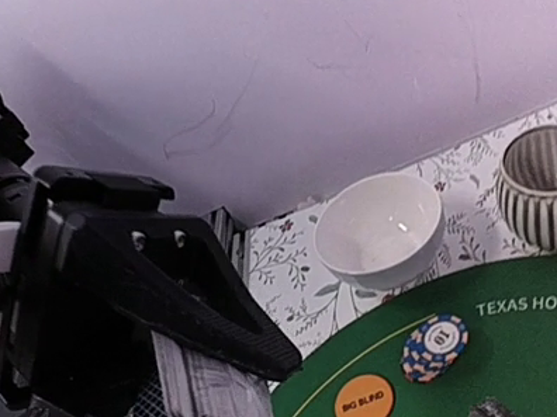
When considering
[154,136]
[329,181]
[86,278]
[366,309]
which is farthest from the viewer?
[329,181]

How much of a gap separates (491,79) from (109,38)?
45.6 centimetres

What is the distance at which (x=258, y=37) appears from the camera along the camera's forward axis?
0.506 metres

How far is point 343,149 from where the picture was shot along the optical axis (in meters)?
0.596

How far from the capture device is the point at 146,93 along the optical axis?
1.792ft

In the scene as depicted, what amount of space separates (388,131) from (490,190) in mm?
169

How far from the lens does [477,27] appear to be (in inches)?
19.34

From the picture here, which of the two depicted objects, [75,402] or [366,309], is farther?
[366,309]

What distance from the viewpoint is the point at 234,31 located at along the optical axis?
1.645 feet

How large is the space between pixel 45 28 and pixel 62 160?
0.621ft

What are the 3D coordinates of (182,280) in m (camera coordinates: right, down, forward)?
(-0.034, 0.026, 0.169)

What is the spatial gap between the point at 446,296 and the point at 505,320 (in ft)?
0.196

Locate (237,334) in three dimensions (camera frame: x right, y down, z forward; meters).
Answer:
(-0.012, 0.036, 0.134)

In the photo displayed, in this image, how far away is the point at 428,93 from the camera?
0.546 meters

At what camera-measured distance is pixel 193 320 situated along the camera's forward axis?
0.430ft

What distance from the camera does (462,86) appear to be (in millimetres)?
539

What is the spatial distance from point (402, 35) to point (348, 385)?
371mm

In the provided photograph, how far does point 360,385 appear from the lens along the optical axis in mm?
368

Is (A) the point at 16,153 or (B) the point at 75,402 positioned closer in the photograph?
(B) the point at 75,402

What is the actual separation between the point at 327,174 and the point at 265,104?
0.419ft

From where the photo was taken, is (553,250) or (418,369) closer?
(418,369)

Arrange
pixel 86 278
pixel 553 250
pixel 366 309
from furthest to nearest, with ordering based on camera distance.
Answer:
1. pixel 366 309
2. pixel 553 250
3. pixel 86 278

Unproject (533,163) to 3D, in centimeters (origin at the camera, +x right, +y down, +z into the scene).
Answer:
(22.3, -3.8, 37.8)
